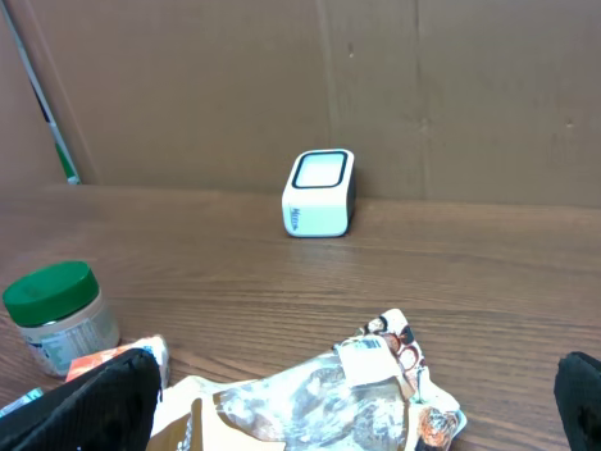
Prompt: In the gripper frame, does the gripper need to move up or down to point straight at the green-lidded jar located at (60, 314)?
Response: down

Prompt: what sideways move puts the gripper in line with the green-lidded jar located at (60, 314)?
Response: left: 0.252 m

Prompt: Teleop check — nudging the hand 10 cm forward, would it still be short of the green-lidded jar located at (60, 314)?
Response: yes

